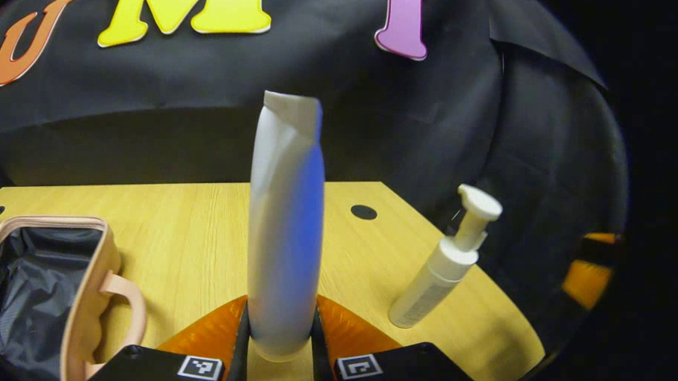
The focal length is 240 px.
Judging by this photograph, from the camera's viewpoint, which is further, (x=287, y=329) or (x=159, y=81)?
(x=159, y=81)

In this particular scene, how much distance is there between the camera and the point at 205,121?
349 mm

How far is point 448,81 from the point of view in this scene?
1.699 feet

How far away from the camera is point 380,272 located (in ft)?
1.00

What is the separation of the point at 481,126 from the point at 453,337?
644 mm

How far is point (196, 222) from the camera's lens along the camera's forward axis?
0.31 meters

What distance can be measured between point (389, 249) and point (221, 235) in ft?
0.83

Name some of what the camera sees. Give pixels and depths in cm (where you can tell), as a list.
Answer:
- smooth white tube (285,222): 8.1 cm
- peach suitcase (31,282)
- wooden counter (181,237): 27.0 cm

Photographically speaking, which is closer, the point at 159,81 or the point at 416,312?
the point at 416,312

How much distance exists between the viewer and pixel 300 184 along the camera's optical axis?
80mm

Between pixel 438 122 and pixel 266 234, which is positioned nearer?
pixel 266 234

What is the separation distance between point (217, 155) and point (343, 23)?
1.290 ft

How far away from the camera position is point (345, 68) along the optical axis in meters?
0.41

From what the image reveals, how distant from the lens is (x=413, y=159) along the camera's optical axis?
0.60 metres

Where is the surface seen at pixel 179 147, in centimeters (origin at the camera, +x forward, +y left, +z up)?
(35.1, 28.2, 9.2)

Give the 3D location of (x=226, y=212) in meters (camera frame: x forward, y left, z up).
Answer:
(0.352, 0.181, -0.041)

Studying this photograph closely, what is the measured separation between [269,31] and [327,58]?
12.3 cm

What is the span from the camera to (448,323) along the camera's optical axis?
234mm
